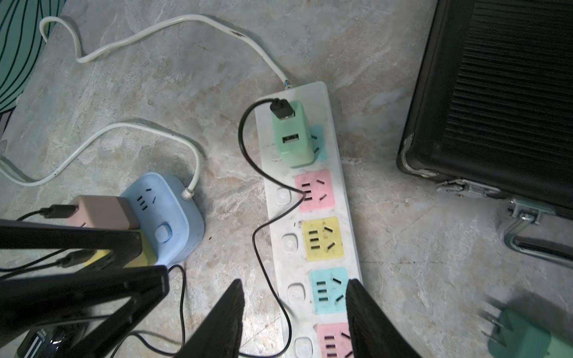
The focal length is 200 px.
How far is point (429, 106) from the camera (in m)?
0.154
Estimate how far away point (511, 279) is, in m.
0.180
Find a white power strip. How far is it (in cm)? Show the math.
Pixel: (315, 266)
Opposite edges: (269, 226), (350, 217)
Size in pixels = √((350 − 269)² + (226 − 217)²) = 81 px
Physical size ≈ 7.5 cm
Distance from the camera = focal length × physical size / size in pixels = 200 × 7.5 / 81 = 18.5 cm
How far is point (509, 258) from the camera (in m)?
0.182
